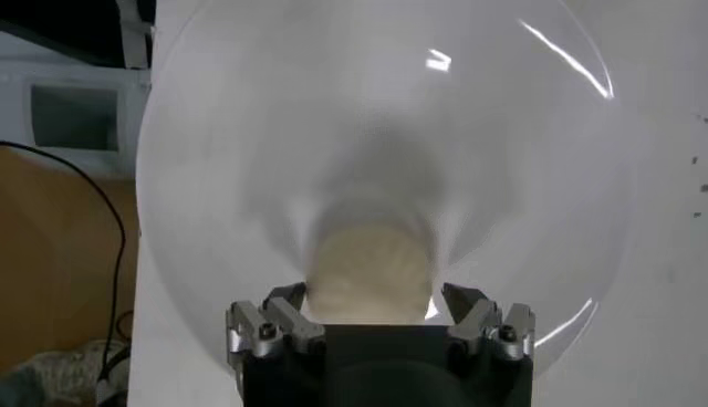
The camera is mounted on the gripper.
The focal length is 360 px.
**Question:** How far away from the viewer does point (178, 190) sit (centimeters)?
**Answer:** About 23.6 cm.

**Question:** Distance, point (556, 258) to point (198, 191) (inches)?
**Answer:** About 10.0 in.

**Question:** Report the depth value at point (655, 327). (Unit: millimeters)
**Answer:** About 268 mm.

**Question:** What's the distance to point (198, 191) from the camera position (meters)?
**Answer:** About 0.241 m.

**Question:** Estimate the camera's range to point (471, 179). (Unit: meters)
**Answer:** About 0.256 m.

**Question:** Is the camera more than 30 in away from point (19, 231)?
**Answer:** Yes.

